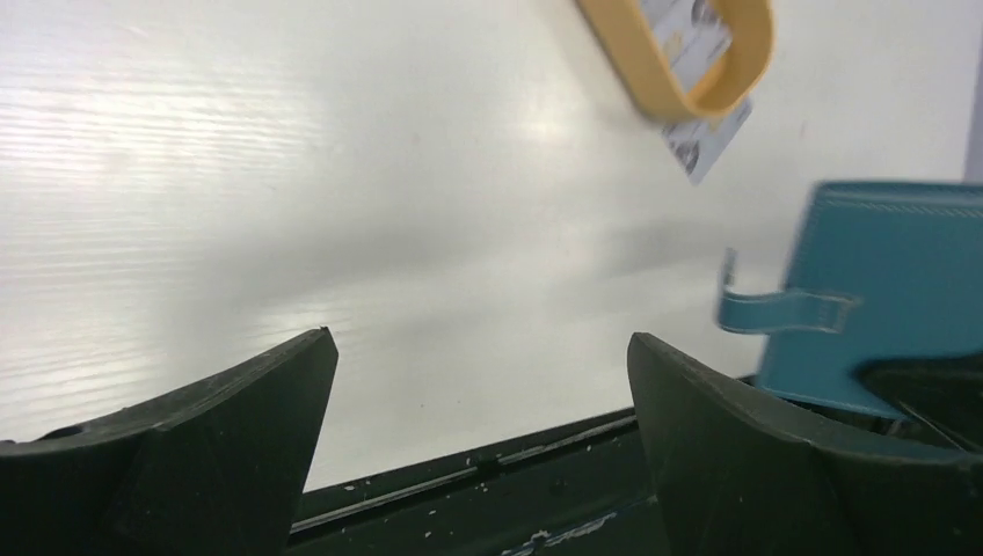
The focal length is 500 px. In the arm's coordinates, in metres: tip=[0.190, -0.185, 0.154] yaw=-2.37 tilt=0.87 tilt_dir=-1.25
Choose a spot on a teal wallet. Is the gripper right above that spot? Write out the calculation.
Teal wallet: at (879, 300)
Where the gripper would land: (372, 282)
Gap right in the picture ≈ 0.161 m
Gap up in the picture ≈ 0.004 m
Picture right, in the arm's axes = (cos(yaw), sin(yaw)) = (cos(-2.37), sin(-2.37)) = (-0.717, -0.697)
Picture up, in the arm's axes = (-sin(yaw), cos(yaw)) = (0.697, -0.717)
Move = gap right × picture right + gap up × picture up = 0.161 × (-0.717, -0.697) + 0.004 × (0.697, -0.717) = (-0.113, -0.115) m
New position = tip + move = (0.190, -0.185) + (-0.113, -0.115) = (0.077, -0.300) m
Distance to move = √((-0.113)² + (-0.115)²) = 0.161 m
Lined up (within 0.02 m)? 0.161 ≥ 0.02, so no
